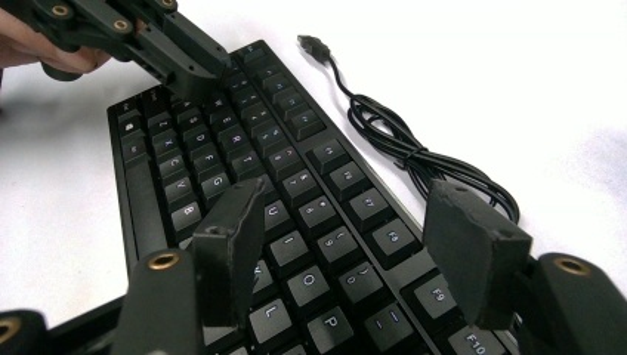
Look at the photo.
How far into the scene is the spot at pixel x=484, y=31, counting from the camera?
About 24.8 cm.

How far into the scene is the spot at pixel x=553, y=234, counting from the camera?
About 14.8 cm.

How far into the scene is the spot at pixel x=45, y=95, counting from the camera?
About 28.6 cm.

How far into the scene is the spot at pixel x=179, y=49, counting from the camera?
About 16.4 cm.

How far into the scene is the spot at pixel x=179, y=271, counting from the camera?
About 6.0 cm.

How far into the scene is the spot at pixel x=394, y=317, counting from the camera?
About 11.7 cm.

